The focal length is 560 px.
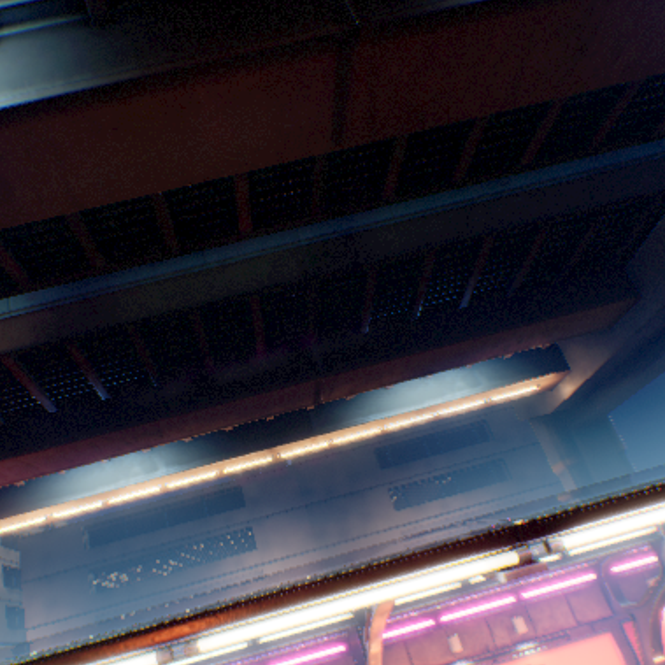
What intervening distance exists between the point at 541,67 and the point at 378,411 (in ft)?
50.1

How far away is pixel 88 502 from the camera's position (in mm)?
21631

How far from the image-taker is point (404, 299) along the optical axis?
19.2 metres

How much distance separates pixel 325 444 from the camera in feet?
78.4

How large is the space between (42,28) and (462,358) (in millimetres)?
15836

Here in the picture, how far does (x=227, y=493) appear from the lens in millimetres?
38176

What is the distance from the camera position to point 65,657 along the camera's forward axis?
2862mm

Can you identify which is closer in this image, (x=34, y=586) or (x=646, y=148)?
(x=646, y=148)

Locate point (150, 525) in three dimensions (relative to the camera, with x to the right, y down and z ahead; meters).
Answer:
(-12.79, 13.53, 36.62)

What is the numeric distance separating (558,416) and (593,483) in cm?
360

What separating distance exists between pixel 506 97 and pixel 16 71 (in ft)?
26.0

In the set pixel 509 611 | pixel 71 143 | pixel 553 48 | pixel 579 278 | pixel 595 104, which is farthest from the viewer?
pixel 579 278

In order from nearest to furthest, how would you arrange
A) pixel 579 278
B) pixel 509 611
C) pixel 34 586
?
pixel 509 611 → pixel 579 278 → pixel 34 586

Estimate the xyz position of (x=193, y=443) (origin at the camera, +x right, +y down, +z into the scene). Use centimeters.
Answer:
(-581, 465, 2249)

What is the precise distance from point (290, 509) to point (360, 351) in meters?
21.6

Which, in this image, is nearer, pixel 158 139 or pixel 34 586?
pixel 158 139

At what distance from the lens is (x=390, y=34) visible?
9081 millimetres

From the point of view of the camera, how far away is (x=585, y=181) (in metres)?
18.3

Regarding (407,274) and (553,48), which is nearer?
(553,48)

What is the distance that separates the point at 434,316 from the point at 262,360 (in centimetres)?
601

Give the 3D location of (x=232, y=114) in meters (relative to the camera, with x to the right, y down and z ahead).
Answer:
(-1.60, -3.29, 9.20)

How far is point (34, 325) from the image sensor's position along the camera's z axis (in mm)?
14864

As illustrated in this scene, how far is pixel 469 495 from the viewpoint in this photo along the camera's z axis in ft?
125
